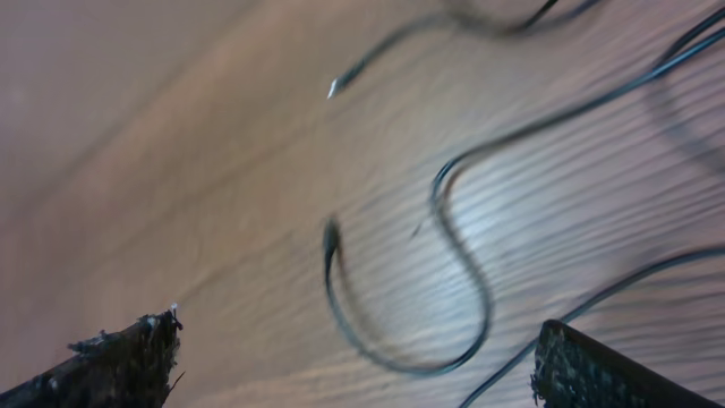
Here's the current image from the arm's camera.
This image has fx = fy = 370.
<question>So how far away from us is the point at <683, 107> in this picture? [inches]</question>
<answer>9 in</answer>
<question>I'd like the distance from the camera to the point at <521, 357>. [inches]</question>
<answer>10 in</answer>
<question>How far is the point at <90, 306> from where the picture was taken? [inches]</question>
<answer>20 in</answer>
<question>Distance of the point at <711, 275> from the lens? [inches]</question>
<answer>8 in</answer>
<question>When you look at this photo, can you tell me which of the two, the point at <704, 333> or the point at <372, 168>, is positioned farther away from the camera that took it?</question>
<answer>the point at <372, 168></answer>
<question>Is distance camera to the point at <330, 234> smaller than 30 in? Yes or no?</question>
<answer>yes</answer>
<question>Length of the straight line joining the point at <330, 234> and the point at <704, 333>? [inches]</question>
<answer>10 in</answer>
